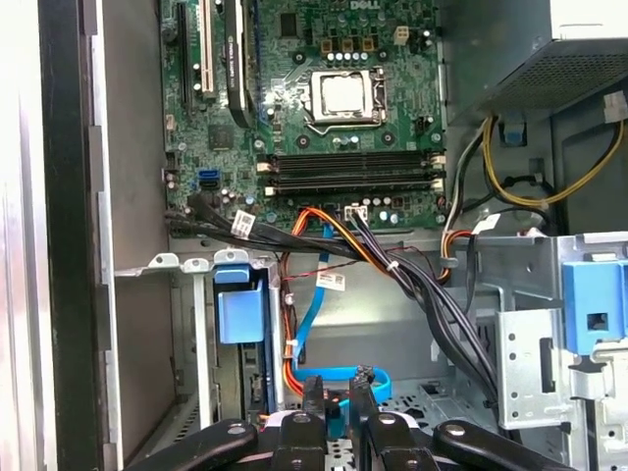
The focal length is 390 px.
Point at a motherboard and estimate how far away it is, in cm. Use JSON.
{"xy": [301, 103], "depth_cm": 34.2}
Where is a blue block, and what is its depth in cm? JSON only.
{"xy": [594, 285], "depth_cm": 19.2}
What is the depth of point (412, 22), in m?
0.35
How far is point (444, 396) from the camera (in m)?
0.34
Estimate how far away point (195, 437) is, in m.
0.10
